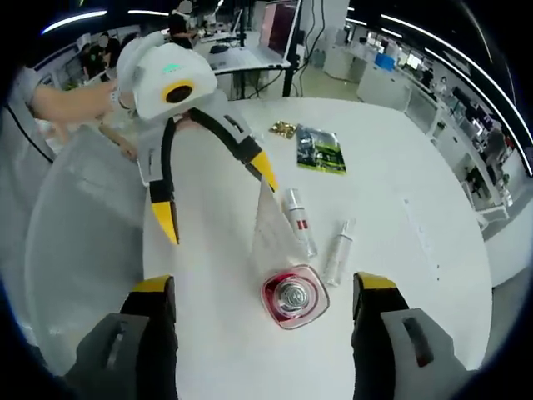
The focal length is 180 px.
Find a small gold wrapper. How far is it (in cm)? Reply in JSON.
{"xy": [286, 129], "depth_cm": 43.9}
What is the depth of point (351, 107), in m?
0.575
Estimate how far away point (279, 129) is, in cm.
43.8
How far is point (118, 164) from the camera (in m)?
0.270
